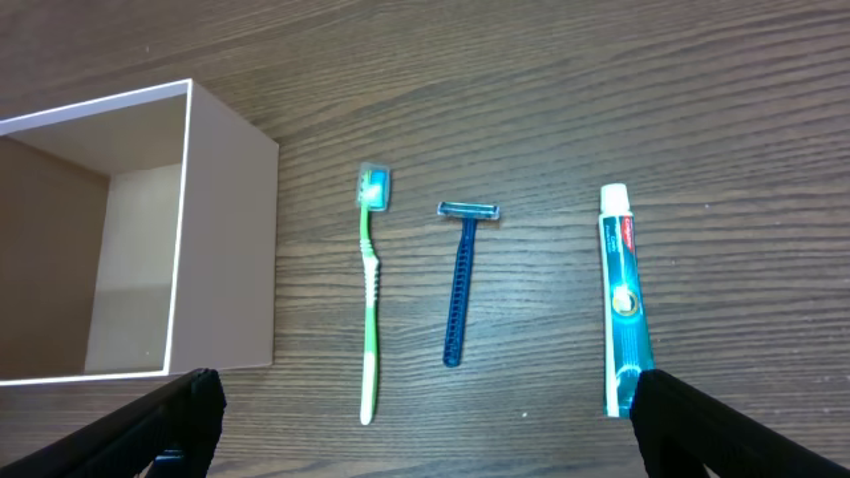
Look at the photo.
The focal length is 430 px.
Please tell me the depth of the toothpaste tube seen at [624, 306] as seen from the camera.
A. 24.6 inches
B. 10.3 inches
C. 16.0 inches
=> B. 10.3 inches
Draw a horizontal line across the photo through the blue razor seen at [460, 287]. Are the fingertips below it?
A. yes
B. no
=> A. yes
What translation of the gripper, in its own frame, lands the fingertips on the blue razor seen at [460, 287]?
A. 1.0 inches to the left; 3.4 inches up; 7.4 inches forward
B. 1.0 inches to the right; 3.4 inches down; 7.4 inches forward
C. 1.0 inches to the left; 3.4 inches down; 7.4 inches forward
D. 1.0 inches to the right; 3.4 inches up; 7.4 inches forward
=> B. 1.0 inches to the right; 3.4 inches down; 7.4 inches forward
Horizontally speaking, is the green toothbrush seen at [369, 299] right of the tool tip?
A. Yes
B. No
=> B. No
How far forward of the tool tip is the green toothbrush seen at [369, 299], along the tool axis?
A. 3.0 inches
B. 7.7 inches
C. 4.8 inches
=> B. 7.7 inches
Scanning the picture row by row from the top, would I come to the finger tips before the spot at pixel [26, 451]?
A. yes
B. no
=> A. yes
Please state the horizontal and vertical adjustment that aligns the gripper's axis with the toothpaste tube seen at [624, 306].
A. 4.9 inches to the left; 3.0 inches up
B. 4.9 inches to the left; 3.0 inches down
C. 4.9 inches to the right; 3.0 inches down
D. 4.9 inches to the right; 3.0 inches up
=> C. 4.9 inches to the right; 3.0 inches down
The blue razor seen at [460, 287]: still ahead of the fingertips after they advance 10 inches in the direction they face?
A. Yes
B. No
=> B. No
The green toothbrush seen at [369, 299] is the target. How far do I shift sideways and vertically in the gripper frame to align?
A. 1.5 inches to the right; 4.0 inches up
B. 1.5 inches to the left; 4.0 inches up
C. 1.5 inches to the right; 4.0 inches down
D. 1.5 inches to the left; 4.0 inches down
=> D. 1.5 inches to the left; 4.0 inches down
